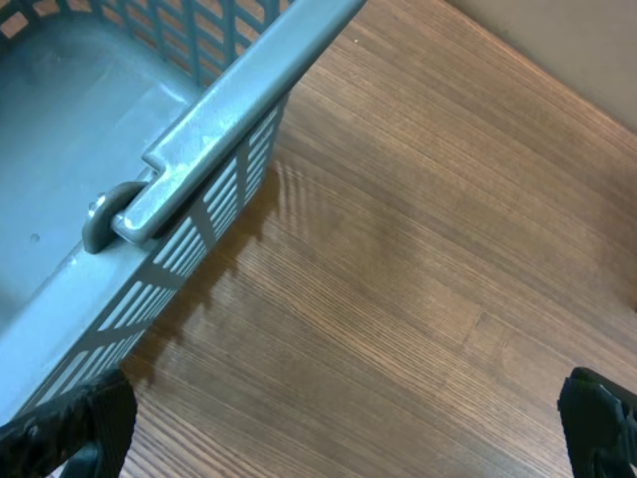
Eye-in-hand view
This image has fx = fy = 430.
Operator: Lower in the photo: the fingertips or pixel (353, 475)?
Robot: pixel (353, 475)
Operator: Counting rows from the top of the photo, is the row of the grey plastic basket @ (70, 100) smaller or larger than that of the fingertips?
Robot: smaller
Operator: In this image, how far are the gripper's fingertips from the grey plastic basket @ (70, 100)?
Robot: 384 mm
